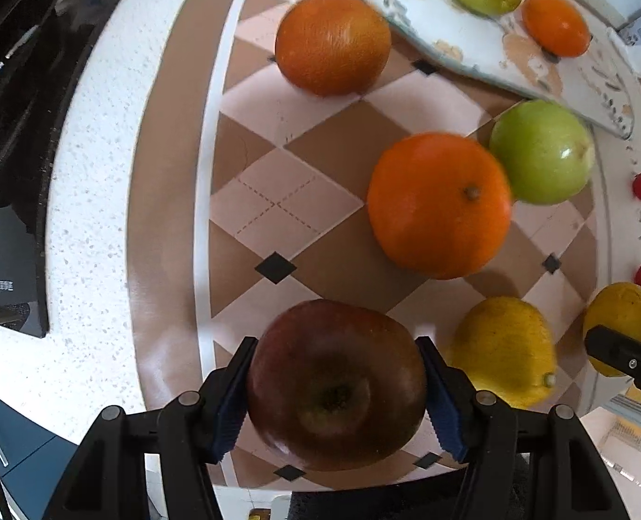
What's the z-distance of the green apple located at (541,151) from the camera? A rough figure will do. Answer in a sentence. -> The distance from the camera to the green apple located at (541,151) is 92 millimetres.
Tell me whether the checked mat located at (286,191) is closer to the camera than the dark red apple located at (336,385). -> no
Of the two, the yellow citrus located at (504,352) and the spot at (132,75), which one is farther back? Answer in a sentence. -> Comparing the spot at (132,75) and the yellow citrus located at (504,352), the more distant object is the spot at (132,75).
